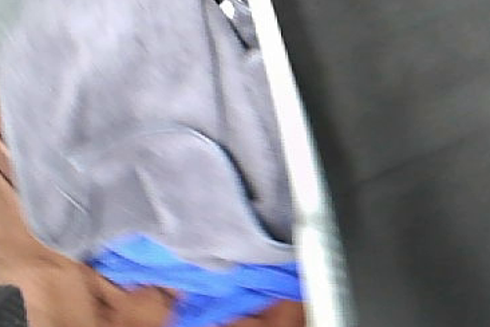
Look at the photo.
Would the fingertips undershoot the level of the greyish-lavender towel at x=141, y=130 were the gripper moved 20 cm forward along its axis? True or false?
true
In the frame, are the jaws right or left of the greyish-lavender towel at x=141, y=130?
right
